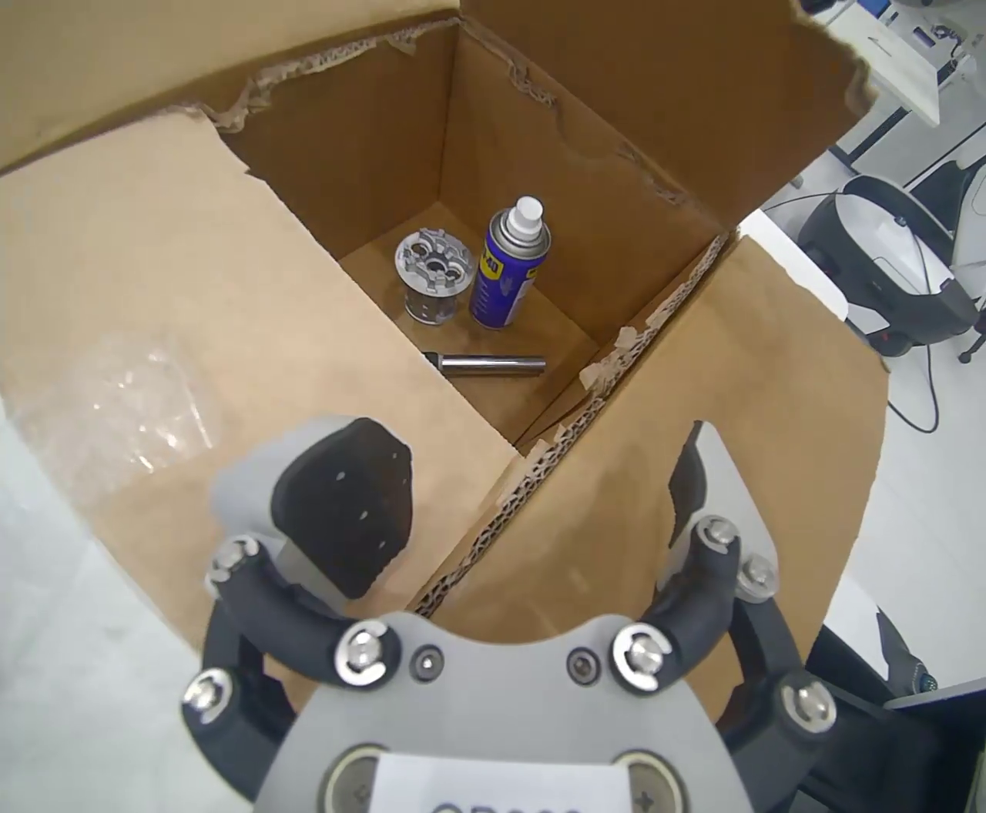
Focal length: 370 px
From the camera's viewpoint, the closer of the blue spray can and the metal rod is the blue spray can.
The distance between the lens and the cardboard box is 27.2 cm.
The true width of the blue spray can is 4.1 cm.
